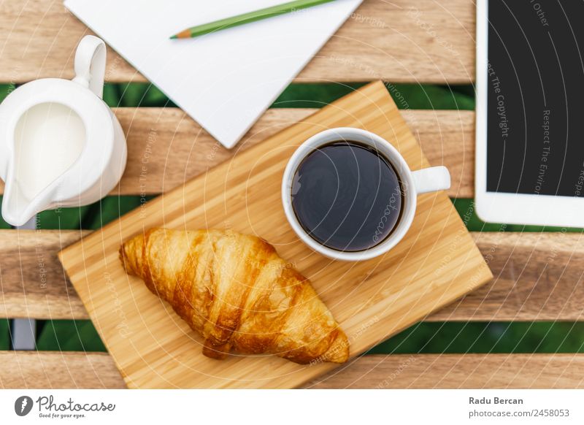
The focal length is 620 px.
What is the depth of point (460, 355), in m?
0.47
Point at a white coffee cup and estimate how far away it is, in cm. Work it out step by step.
Location: (400, 168)
Edges: (282, 190), (450, 185)
Apparent span = √((450 - 282)² + (190 - 185)²) = 168 px
Real span ≈ 10.7 cm
Distance from the camera = focal length · real span / apparent span = 620 · 10.7 / 168 = 39.5 cm
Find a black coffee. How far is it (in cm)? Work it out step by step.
Location: (346, 196)
Edges: (304, 159), (390, 232)
Apparent span = √((390 - 304)² + (232 - 159)²) = 113 px
Real span ≈ 7.4 cm
Distance from the camera = focal length · real span / apparent span = 620 · 7.4 / 113 = 40.6 cm
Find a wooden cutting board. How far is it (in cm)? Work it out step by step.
Location: (260, 214)
Edges: (88, 310), (456, 214)
Apparent span = √((456 - 88)² + (310 - 214)²) = 380 px
Real span ≈ 27.2 cm
Distance from the camera = focal length · real span / apparent span = 620 · 27.2 / 380 = 44.4 cm
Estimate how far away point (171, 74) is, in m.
0.46
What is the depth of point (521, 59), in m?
0.47
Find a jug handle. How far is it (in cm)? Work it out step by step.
Location: (90, 64)
Edges: (89, 35), (95, 95)
Apparent span = √((95 - 89)² + (95 - 35)²) = 60 px
Real span ≈ 4.0 cm
Distance from the camera = focal length · real span / apparent span = 620 · 4.0 / 60 = 41.3 cm
